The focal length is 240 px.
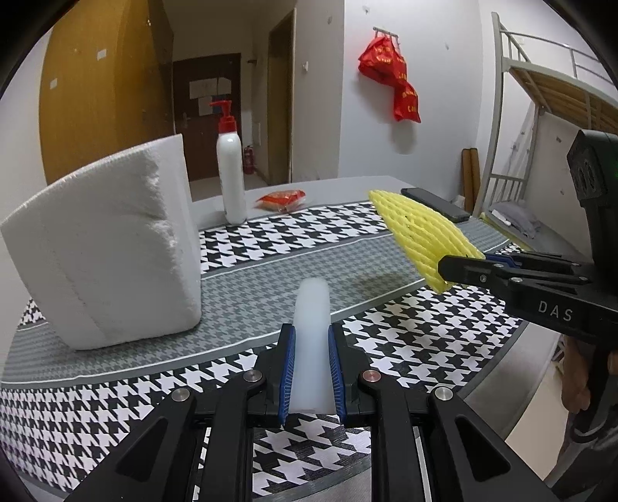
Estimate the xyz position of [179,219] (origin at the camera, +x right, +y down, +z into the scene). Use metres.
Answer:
(-0.116, -0.044, 0.183)

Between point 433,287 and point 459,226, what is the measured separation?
32.4cm

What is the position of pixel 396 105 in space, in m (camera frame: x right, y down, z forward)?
(0.555, -1.055, 1.196)

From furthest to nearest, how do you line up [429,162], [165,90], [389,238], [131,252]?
[165,90], [429,162], [389,238], [131,252]

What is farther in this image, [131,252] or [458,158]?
[458,158]

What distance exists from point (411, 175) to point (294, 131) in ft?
3.456

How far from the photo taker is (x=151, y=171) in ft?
0.384

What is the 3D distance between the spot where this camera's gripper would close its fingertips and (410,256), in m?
0.100

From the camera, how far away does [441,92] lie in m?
1.259

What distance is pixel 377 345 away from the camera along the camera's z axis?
19.4cm

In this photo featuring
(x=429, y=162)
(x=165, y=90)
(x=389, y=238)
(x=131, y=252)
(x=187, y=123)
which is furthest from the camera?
(x=187, y=123)

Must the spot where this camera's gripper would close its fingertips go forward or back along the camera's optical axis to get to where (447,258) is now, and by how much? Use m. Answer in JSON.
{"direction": "forward", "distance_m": 0.019}

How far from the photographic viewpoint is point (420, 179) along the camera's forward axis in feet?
5.533

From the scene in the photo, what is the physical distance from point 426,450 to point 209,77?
405.9cm

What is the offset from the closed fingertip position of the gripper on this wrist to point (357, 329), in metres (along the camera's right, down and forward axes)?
(0.042, 0.020, 0.077)

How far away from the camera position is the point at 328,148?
141.3cm

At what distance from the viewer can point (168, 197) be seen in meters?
0.151

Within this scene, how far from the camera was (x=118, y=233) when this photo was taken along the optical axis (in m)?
0.123

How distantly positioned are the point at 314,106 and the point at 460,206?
1547 mm

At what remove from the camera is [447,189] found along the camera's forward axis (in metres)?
1.875

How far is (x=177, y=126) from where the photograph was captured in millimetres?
2685

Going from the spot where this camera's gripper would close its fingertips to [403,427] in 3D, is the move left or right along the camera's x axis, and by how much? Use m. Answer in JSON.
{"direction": "right", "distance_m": 0.028}

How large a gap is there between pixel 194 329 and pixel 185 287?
0.163 ft

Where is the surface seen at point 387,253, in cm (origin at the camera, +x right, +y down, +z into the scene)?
(10.4, -2.0, 30.8)

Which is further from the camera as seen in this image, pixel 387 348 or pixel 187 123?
pixel 187 123

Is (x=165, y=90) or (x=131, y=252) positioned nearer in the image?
(x=131, y=252)

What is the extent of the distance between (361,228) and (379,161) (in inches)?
52.29
